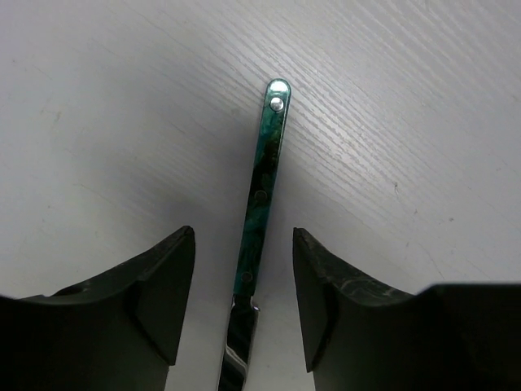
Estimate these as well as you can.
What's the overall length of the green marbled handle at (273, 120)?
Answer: 116 mm
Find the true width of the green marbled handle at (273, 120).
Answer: 12 mm
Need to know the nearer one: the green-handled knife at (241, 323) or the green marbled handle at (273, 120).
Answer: the green marbled handle
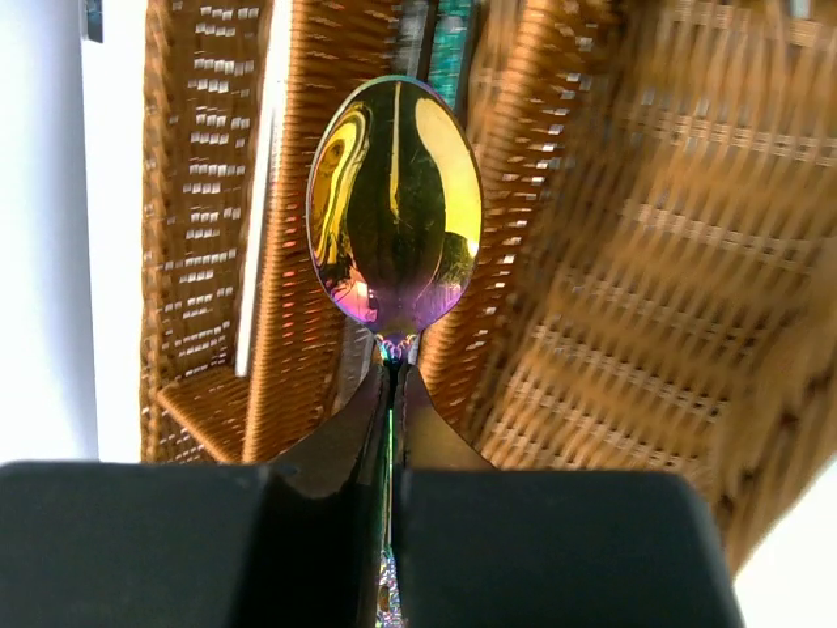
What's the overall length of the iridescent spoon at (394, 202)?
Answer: 68 mm
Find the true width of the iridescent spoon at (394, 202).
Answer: 41 mm
